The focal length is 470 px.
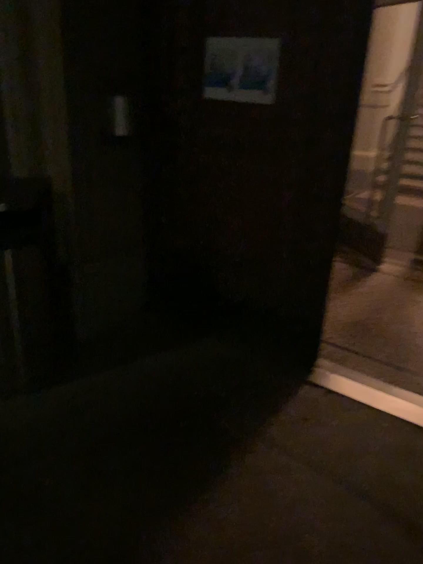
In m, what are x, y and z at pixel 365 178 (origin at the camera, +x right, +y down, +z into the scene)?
(1.31, -0.82, 3.98)

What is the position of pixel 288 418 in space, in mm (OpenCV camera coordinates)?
(384, 703, 2316)

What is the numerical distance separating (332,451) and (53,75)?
2233 millimetres

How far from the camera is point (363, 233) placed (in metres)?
4.12

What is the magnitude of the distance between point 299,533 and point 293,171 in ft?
5.28

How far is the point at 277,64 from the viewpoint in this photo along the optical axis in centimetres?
225

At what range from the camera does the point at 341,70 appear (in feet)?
6.81

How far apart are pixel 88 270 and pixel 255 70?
1474 mm

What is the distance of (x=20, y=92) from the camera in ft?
7.77

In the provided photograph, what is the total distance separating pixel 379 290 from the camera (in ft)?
12.5

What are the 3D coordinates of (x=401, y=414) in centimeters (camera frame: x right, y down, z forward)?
(95, 69, 236)

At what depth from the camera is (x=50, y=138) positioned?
2432 mm

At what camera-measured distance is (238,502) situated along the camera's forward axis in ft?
6.07

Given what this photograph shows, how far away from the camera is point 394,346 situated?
3.05m

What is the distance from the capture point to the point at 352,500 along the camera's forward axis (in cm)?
189

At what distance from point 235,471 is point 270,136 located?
5.25ft
